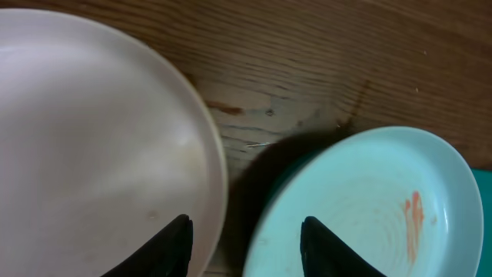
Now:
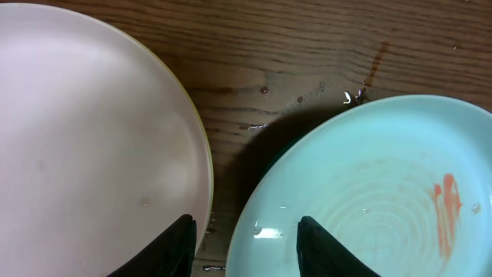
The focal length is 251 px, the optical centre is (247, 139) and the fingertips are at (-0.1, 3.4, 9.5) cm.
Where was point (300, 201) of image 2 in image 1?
[304, 213]
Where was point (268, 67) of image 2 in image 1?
[274, 92]
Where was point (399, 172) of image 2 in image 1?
[380, 189]
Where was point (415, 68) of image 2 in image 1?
[389, 103]
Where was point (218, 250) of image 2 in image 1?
[217, 262]
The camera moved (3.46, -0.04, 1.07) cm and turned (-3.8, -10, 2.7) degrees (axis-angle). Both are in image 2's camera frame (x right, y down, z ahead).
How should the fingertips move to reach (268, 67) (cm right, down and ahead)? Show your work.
Same point in image 1: (274, 92)
Lens distortion: small
Corrected for the turn = (274, 92) rotated by (3.8, 10, -2.7) degrees = (318, 70)
Disparity in x = 318 − 268 = 50 px
Pixels from centre = 318 − 247 = 71 px
Depth = (focal length × move right − pixels from centre × move ahead) / disparity = (251 × 3.46 − 71 × 1.07) / 50 = (868.46 − 75.97) / 50 = 792.49 / 50 = 15.8 cm
Right of the camera = (x − centre x) × depth / focal length = (268 − 247) × 15.8 / 251 = 1.3 cm
Down from the camera = (y − centre y) × depth / focal length = (67 − 139) × 15.8 / 251 = -4.5 cm
From the fingertips = (right, down, depth) − fingertips = (1.3, -4.5, 15.8) − (-0.1, 3.4, 9.5) = (1.4, -7.9, 6.3) cm
Between the fingers? no
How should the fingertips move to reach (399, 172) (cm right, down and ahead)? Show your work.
Same point in image 1: (380, 189)
Lens distortion: small
Corrected for the turn = (380, 189) rotated by (3.8, 10, -2.7) degrees = (443, 169)
Disparity in x = 443 − 399 = 44 px
Pixels from centre = 443 − 247 = 196 px
Depth = (focal length × move right − pixels from centre × move ahead) / disparity = (251 × 3.46 − 196 × 1.07) / 44 = (868.46 − 209.72) / 44 = 658.74 / 44 = 15.0 cm
Right of the camera = (x − centre x) × depth / focal length = (399 − 247) × 15.0 / 251 = 9.1 cm
Down from the camera = (y − centre y) × depth / focal length = (172 − 139) × 15.0 / 251 = 2.0 cm
From the fingertips = (right, down, depth) − fingertips = (9.1, 2.0, 15.0) − (-0.1, 3.4, 9.5) = (9.2, -1.4, 5.5) cm
Between the fingers? no
